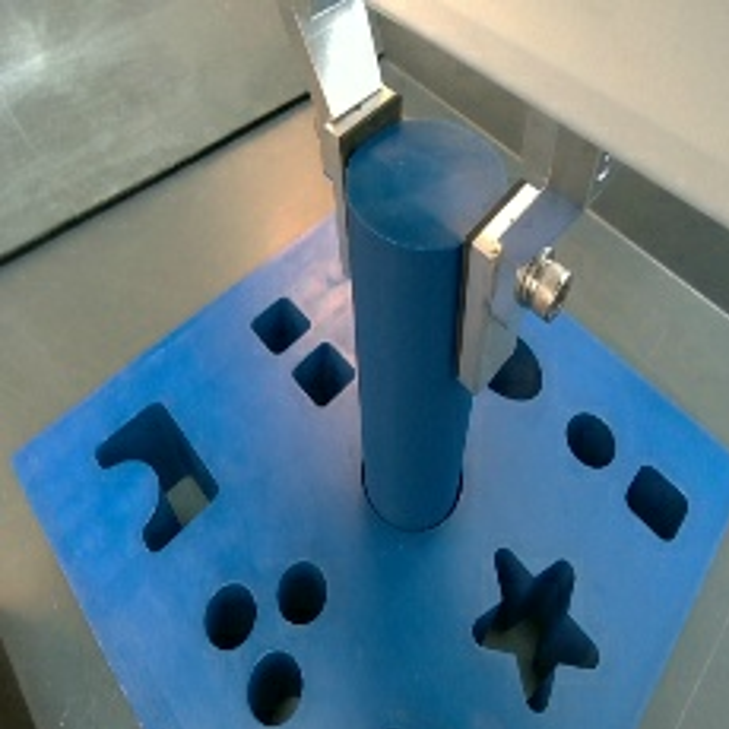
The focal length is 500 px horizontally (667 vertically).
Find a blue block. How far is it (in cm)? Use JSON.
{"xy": [207, 515], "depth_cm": 19.5}
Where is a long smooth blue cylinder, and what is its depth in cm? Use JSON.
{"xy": [416, 191], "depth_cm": 11.6}
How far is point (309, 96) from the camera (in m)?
0.432
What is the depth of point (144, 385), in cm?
22.2
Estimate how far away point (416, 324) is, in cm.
12.1
